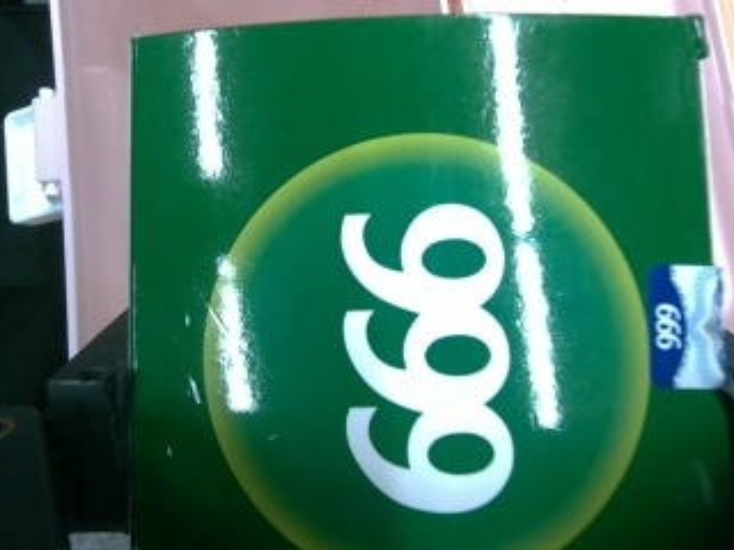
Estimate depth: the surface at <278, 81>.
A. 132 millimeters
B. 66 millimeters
B
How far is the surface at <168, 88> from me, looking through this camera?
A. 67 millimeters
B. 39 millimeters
A
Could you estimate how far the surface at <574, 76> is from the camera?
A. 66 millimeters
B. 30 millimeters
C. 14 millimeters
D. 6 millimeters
A
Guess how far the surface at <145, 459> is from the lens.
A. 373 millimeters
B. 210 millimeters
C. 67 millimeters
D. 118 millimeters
C
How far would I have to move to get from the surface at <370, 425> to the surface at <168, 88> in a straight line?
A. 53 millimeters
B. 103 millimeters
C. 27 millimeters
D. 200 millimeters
A
